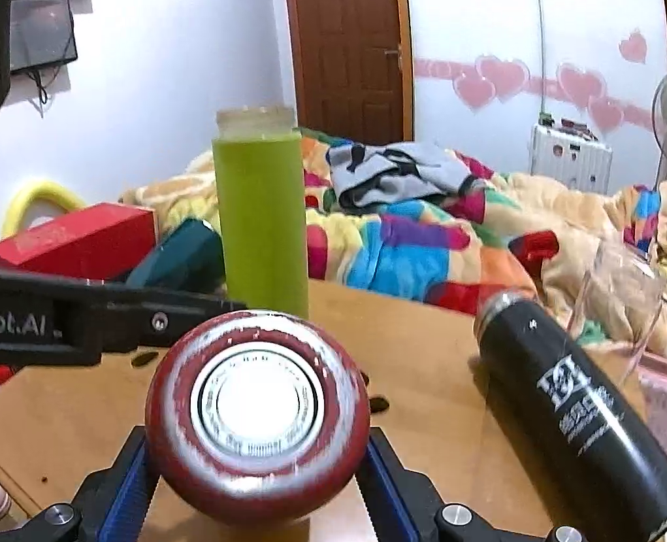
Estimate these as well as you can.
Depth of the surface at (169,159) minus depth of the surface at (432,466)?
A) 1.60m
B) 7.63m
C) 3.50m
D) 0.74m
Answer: A) 1.60m
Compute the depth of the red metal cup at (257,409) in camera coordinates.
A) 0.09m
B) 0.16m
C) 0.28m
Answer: A) 0.09m
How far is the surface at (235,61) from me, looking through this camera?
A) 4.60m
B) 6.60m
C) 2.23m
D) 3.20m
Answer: C) 2.23m
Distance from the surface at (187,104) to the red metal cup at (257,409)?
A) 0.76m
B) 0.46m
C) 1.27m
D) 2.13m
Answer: D) 2.13m
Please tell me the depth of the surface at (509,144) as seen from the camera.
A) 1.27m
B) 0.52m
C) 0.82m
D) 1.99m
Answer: D) 1.99m
